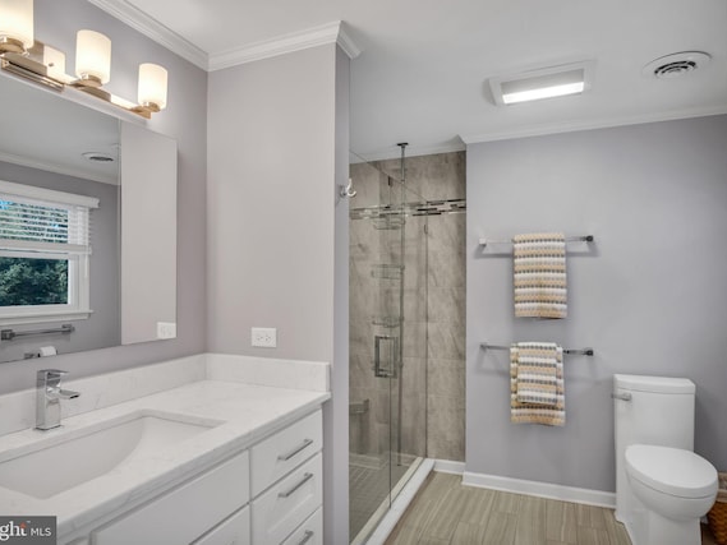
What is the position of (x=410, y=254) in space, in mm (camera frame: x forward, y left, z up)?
(3237, -345, 130)

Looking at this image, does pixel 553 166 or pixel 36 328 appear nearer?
pixel 36 328

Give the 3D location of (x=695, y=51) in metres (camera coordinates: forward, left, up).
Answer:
(1.97, -1.49, 0.99)

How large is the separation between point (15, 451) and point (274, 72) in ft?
5.57

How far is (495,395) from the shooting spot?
10.1 feet

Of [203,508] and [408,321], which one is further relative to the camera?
[408,321]

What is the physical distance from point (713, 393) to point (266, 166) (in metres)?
2.82

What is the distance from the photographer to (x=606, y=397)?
110 inches

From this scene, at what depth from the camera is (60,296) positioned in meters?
1.59

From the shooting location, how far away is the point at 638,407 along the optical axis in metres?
2.56

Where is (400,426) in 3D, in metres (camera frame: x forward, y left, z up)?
(3.06, -0.26, -1.06)

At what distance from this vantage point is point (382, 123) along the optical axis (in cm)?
293

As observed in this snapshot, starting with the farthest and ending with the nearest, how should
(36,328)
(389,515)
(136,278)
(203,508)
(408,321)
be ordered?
(408,321) → (389,515) → (136,278) → (36,328) → (203,508)

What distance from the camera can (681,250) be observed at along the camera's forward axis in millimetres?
2653

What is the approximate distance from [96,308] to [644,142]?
3.08 meters

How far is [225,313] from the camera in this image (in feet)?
6.98

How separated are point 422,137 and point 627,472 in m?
2.41

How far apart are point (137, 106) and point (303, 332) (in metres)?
1.13

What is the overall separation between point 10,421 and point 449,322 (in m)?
2.63

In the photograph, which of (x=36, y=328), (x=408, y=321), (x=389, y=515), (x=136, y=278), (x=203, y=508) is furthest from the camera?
(x=408, y=321)

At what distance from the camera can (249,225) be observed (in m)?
2.07

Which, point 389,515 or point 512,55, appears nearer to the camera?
point 512,55

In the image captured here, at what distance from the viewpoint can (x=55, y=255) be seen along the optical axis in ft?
5.13
